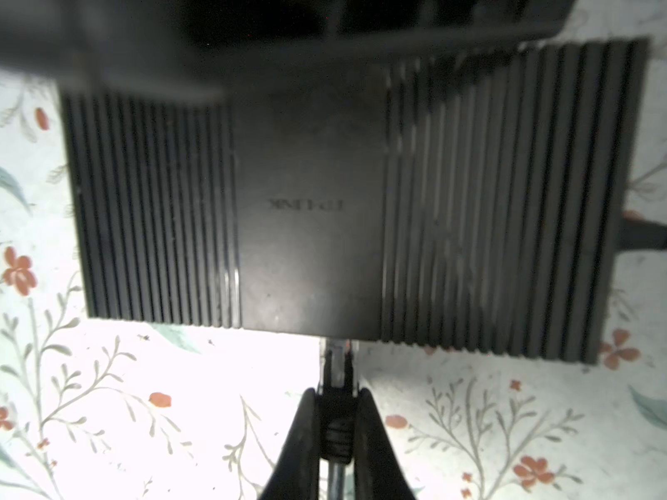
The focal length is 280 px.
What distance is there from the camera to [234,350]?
0.374 feet

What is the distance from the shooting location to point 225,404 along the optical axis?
0.392ft

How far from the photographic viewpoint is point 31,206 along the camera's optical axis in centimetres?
11.9

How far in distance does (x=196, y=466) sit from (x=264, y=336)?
0.071 meters

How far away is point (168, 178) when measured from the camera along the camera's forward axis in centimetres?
7.2

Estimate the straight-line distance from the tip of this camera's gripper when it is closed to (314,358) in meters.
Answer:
0.018

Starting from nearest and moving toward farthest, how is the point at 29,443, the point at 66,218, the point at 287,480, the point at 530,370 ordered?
the point at 287,480
the point at 530,370
the point at 66,218
the point at 29,443

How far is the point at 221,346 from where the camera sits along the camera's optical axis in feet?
0.377

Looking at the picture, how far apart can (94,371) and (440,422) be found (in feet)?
0.490

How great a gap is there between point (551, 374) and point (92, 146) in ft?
0.503

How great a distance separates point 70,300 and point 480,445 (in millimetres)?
175

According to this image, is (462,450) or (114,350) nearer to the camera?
(462,450)

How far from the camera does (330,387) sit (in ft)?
0.289

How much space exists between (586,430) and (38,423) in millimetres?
236

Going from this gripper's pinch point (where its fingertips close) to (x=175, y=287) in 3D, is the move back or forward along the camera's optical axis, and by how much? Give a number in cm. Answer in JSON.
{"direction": "back", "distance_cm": 1.9}

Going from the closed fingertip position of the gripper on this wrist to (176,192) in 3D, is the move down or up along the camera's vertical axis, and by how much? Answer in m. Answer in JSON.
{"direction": "up", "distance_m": 0.062}

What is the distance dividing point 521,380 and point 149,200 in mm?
127

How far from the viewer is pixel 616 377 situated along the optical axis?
0.089 m

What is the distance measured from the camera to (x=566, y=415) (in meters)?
0.095

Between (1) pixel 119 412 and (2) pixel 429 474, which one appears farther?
(1) pixel 119 412

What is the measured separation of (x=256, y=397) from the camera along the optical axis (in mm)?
116

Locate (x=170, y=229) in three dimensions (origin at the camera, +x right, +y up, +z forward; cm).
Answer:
(-4.3, 0.5, 7.5)

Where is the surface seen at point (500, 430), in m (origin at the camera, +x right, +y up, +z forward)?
(0.059, -0.060, 0.100)

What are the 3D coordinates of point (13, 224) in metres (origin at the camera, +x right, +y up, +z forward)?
(-0.137, 0.010, 0.123)

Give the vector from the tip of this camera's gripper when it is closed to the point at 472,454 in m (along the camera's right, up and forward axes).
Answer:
(0.050, -0.022, 0.008)

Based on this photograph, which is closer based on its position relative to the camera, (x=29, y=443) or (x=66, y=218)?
(x=66, y=218)

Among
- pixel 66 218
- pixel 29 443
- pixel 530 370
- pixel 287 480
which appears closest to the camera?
pixel 287 480
